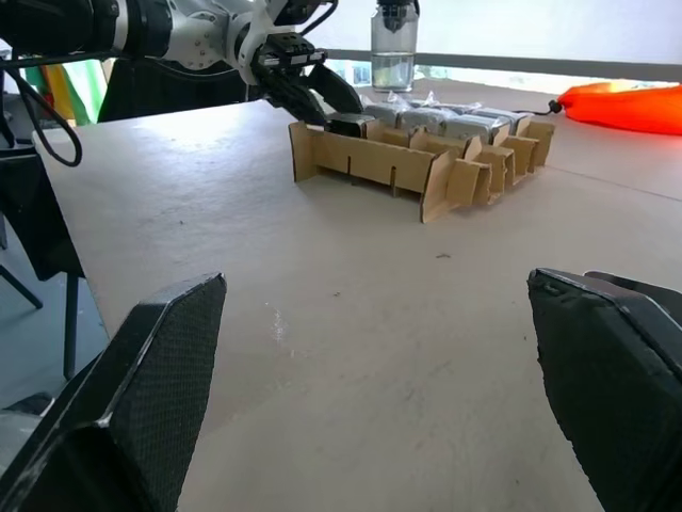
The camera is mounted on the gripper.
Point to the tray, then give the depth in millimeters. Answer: x=426, y=160, 310 millimeters
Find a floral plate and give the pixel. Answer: no floral plate in this image
